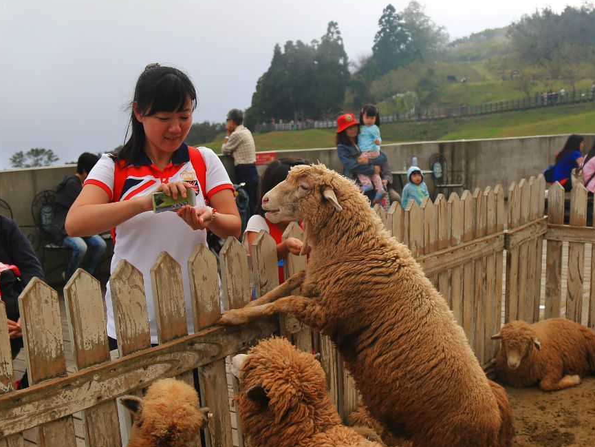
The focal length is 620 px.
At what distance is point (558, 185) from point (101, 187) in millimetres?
4646

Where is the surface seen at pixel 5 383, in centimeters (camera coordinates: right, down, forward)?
(-100, 55, 222)

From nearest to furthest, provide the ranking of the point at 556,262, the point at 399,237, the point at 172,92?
the point at 172,92 < the point at 399,237 < the point at 556,262

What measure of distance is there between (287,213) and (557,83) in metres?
49.6

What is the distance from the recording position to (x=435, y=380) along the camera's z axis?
308 centimetres

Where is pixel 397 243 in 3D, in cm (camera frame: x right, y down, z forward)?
(54, 11, 329)

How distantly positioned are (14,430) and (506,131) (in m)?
43.1

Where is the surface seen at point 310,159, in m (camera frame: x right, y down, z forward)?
(0.26, -1.22, 11.89)

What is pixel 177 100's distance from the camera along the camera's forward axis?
9.07 feet

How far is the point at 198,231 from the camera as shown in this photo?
307 cm

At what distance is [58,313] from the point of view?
2339mm

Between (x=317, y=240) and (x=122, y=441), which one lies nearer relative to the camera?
(x=122, y=441)

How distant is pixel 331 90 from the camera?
127 feet

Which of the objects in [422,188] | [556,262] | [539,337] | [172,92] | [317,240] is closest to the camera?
[172,92]

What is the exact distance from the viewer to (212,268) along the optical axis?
114 inches

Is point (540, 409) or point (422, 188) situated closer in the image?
point (540, 409)

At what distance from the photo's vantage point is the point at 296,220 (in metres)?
3.43

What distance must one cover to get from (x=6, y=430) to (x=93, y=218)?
0.86 metres

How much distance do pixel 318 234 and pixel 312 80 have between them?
36047 mm

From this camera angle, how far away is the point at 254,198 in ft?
35.9

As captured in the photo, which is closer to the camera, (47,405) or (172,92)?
(47,405)

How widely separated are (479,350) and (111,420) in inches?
143

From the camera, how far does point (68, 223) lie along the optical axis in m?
2.60
